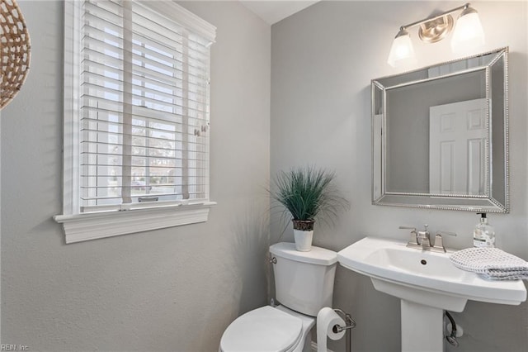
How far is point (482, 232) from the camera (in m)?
1.113
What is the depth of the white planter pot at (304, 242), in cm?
157.2
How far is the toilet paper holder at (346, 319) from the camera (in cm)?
131.4
